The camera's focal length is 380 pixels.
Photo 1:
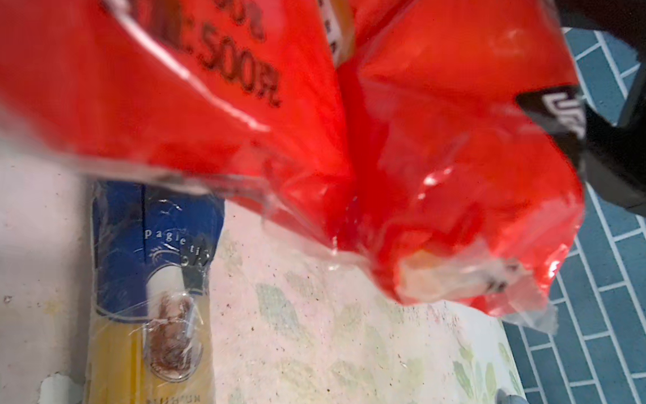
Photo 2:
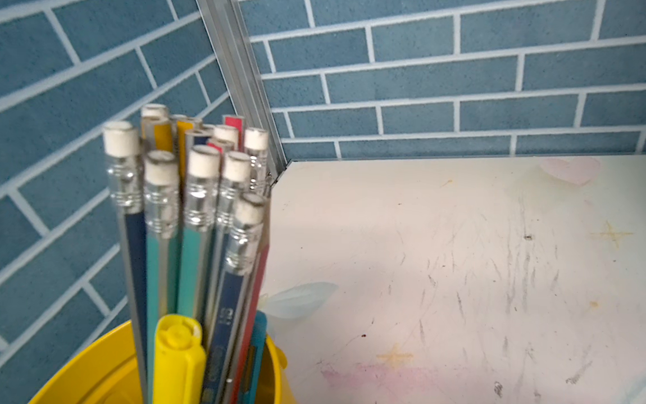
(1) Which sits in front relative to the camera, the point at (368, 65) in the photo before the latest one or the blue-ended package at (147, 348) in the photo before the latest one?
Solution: The point at (368, 65) in the photo before the latest one is nearer.
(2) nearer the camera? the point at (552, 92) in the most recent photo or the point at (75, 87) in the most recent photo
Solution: The point at (75, 87) in the most recent photo, it seems.
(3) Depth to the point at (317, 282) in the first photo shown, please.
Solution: The point at (317, 282) in the first photo shown sits about 32.2 centimetres away.
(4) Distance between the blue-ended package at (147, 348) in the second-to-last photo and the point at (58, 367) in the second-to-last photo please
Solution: ~4.3 centimetres
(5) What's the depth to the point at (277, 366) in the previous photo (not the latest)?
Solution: It's 25.7 centimetres away.
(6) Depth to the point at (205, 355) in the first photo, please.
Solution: 19.7 centimetres.
